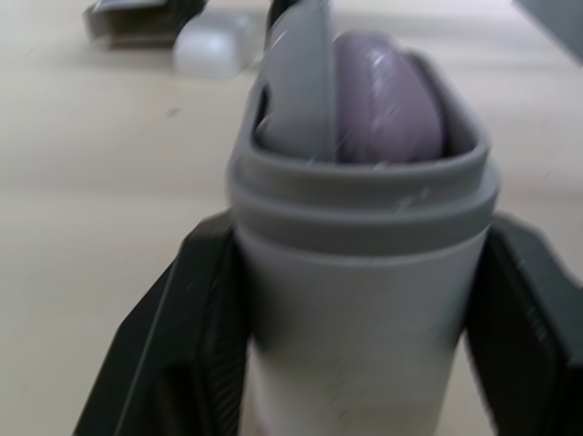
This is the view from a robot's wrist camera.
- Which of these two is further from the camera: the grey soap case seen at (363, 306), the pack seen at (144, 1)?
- The pack
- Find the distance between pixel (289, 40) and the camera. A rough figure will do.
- 8cm
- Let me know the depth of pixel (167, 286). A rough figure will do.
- 7cm
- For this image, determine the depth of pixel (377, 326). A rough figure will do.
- 7cm
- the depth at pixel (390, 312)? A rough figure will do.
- 7cm
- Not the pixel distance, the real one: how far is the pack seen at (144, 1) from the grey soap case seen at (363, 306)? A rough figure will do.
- 32cm
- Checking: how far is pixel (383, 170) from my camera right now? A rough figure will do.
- 6cm
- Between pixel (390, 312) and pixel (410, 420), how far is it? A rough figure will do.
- 3cm
